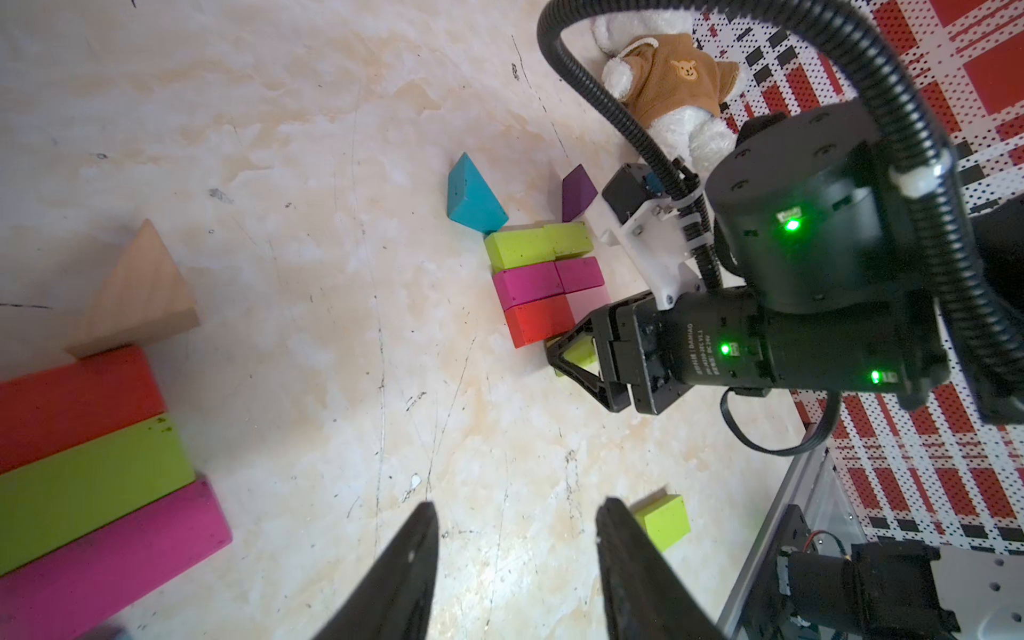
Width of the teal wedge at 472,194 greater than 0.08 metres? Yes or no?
No.

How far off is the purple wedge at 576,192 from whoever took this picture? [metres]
0.362

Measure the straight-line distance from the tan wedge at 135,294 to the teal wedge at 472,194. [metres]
0.187

